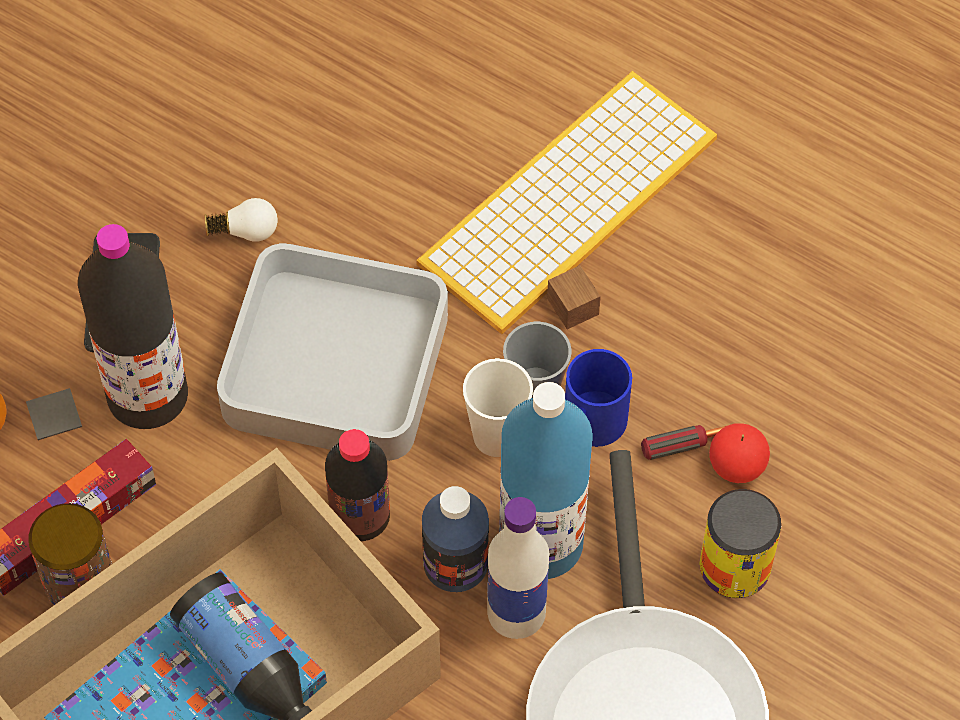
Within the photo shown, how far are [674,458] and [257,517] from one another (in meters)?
0.447

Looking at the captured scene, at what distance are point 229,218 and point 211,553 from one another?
15.94 inches

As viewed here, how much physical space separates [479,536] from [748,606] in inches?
11.70

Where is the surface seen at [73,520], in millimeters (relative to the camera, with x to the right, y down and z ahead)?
(-407, 161, 2552)

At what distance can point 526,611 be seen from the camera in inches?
100.51

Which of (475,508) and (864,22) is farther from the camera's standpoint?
(864,22)

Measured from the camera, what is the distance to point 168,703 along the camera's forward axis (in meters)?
2.539

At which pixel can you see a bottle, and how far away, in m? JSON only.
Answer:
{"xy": [549, 470], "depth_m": 2.437}

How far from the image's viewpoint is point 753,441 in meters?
2.659

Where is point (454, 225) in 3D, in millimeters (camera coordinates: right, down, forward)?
(-29, -151, 2860)

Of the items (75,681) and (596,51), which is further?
(596,51)

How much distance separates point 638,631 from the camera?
259.0cm

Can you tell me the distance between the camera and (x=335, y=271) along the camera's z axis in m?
2.800

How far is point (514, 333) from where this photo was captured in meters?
2.701

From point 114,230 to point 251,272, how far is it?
359 millimetres

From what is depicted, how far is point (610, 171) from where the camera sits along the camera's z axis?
287.6 cm

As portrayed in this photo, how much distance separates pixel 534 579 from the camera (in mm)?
2494

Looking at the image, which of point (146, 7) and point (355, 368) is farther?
point (146, 7)
